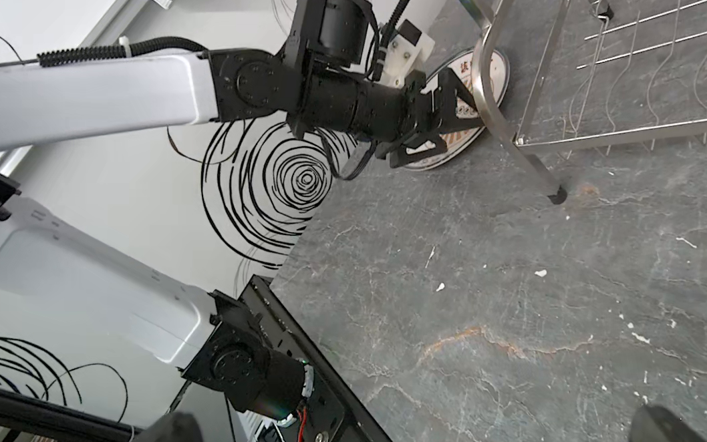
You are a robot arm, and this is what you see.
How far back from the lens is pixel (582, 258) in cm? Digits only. 35.8
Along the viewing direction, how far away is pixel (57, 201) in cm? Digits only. 70.5
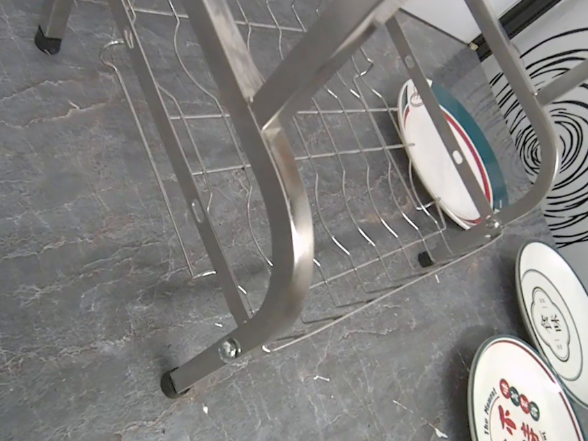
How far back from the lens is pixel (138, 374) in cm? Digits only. 25.8
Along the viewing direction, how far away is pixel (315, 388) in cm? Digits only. 33.6
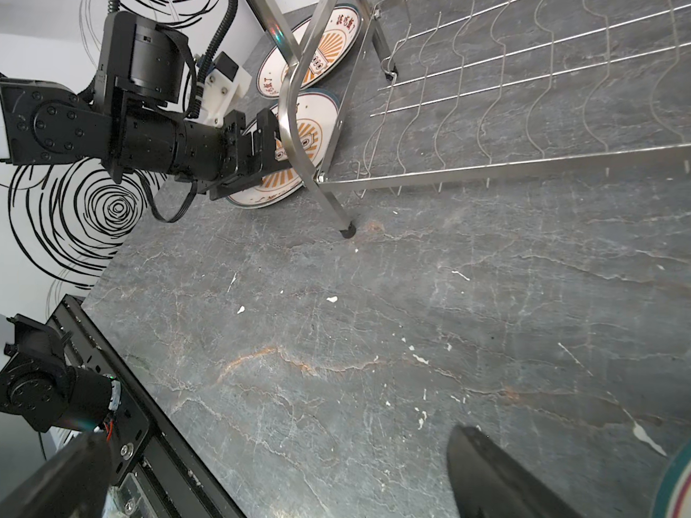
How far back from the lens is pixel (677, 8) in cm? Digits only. 35.5
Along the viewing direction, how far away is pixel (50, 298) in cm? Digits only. 57.8
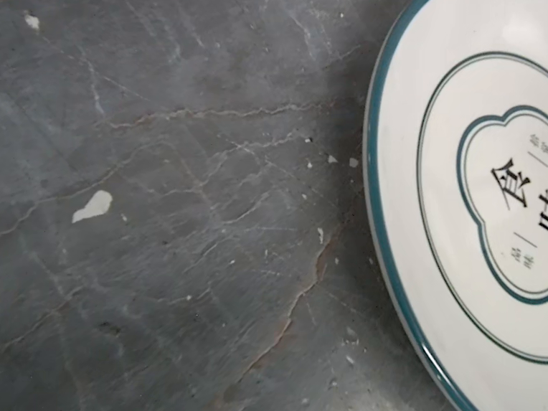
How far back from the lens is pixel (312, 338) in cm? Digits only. 16.2
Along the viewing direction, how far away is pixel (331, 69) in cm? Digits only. 18.6
